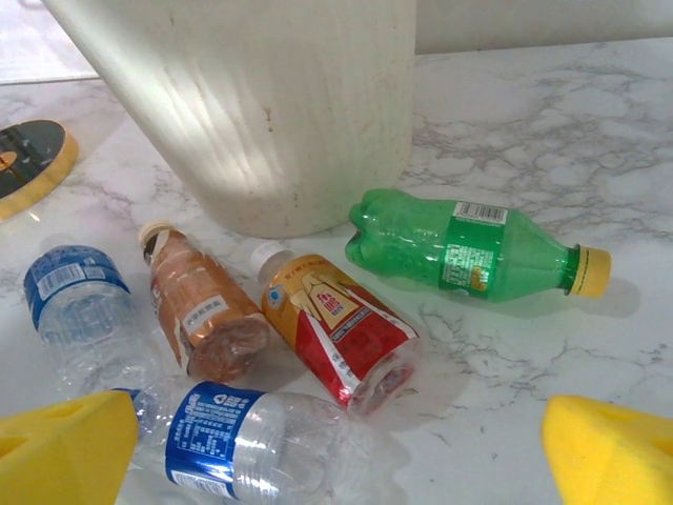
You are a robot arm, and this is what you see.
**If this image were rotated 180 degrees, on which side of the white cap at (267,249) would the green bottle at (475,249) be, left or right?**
left

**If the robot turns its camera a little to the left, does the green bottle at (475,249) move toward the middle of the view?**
no

